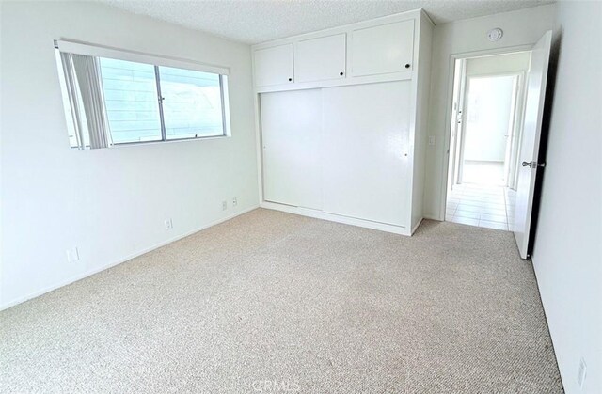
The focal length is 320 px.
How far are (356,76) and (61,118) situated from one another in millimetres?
2916

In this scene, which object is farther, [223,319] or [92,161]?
[92,161]

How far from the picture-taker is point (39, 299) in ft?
8.59

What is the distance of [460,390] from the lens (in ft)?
5.41

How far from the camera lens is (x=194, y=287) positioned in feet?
9.01

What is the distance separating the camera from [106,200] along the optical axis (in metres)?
3.10

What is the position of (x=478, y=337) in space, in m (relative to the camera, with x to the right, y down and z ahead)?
(1.11, 0.88, 2.03)

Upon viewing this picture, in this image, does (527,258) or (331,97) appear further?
(331,97)

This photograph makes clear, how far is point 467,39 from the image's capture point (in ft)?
12.1

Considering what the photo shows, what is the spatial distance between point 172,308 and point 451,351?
1923 mm

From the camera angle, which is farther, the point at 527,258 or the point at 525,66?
the point at 525,66

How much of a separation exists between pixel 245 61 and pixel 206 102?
2.95ft

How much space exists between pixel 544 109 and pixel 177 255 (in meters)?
3.77

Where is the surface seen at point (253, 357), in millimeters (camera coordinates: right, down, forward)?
(-280, 949, 1917)

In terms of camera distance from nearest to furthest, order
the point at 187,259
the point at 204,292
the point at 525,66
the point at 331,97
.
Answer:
the point at 204,292, the point at 187,259, the point at 331,97, the point at 525,66

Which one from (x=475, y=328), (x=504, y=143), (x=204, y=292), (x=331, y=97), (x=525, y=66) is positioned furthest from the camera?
(x=504, y=143)

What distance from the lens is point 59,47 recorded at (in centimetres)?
259

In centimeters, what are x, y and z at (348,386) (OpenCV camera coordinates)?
(25, 99, 170)

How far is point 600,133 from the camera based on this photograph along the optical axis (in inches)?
56.0

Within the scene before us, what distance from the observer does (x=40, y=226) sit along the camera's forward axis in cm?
265

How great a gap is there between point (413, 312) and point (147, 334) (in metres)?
1.83

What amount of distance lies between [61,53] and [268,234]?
2.60m

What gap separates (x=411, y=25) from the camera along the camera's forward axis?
10.8 ft
